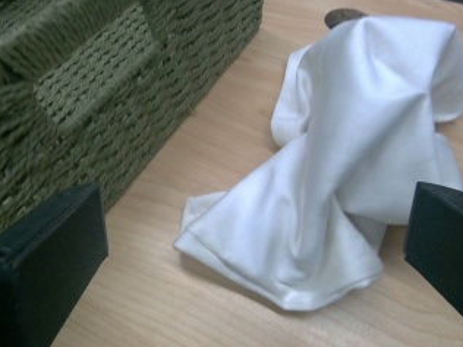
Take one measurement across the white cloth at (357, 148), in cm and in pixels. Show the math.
Real size ≈ 18.9 cm
Endpoints: (256, 292), (445, 24)
Size in pixels = √((445 - 256)² + (292 - 24)²) = 328 px
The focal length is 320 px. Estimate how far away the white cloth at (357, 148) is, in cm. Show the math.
Distance = focal length × real size / size in pixels = 320 × 18.9 / 328 = 18.4 cm
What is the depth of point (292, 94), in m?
0.254
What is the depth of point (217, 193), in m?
0.202
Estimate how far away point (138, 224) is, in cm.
20.7
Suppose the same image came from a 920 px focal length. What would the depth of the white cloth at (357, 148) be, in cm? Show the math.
Distance = focal length × real size / size in pixels = 920 × 18.9 / 328 = 53.0 cm
